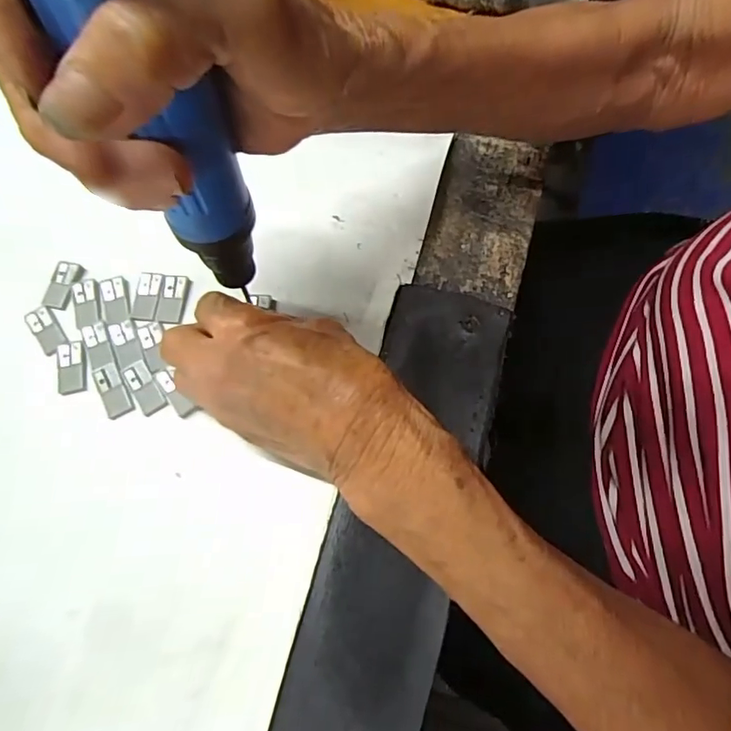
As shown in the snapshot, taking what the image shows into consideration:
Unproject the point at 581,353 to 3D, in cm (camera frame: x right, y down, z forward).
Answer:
(24.0, -1.3, 56.0)

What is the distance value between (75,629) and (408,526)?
156 millimetres

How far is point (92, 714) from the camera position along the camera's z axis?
207 mm

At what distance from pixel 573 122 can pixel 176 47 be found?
8.23 inches

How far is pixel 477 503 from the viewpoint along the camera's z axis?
0.179 m

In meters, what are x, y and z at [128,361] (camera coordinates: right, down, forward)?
(-0.123, -0.002, 0.261)

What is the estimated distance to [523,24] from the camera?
209mm

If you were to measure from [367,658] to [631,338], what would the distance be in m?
0.229

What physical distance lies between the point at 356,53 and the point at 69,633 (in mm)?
257

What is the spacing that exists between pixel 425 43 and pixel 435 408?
14.8 cm

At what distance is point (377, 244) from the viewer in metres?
0.283

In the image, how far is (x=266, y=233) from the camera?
290 mm

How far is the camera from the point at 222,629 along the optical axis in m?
0.213

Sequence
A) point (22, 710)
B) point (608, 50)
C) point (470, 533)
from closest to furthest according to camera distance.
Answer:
point (470, 533)
point (22, 710)
point (608, 50)

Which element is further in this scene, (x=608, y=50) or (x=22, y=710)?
(x=608, y=50)

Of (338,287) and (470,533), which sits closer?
(470,533)

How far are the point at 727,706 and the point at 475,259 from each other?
0.703 ft

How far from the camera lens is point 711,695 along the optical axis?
165 millimetres

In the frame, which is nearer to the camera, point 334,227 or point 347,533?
point 347,533

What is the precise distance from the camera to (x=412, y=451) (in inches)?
7.27

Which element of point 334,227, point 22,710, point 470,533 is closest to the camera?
point 470,533

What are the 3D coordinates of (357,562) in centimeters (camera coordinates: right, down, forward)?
(-0.4, 8.3, 21.3)

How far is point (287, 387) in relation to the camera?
18.7cm
